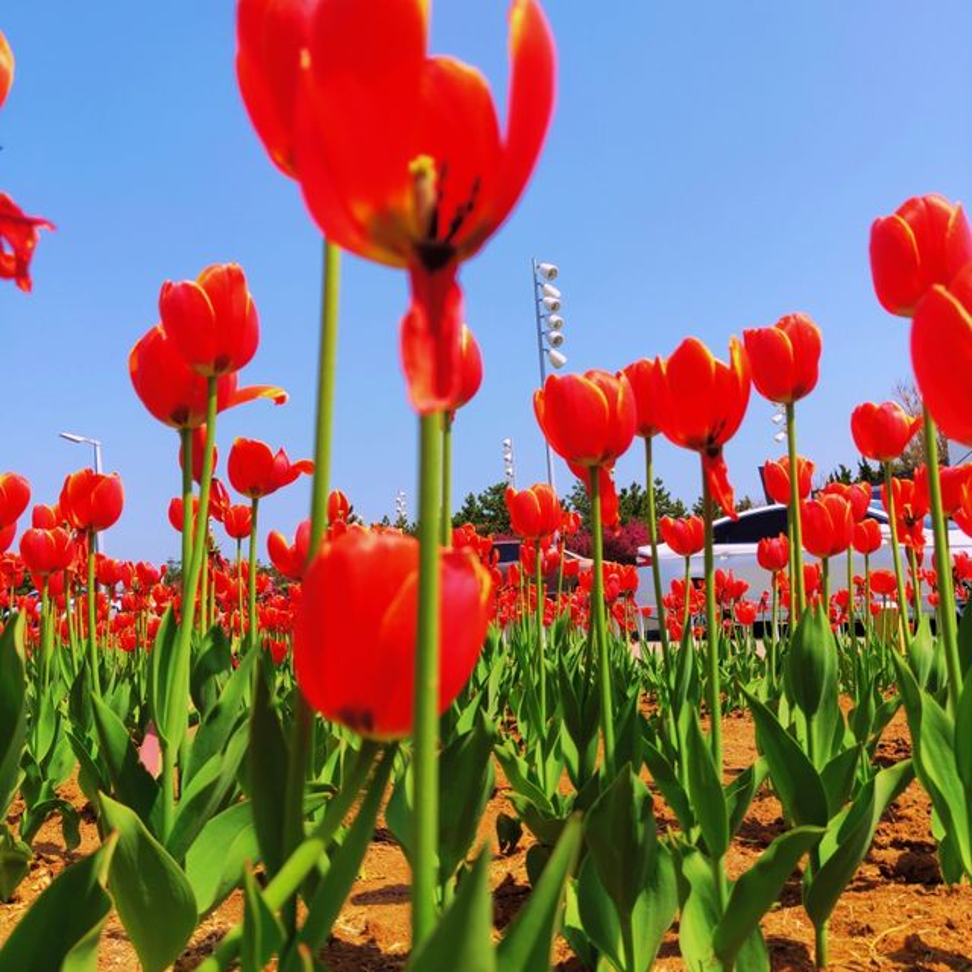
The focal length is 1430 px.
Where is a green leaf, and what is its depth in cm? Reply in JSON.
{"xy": [148, 890], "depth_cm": 90.8}
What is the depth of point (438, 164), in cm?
53.9
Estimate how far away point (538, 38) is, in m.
0.531
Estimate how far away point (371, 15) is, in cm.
52.0
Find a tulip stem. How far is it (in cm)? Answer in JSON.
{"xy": [426, 688], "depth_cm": 52.9}
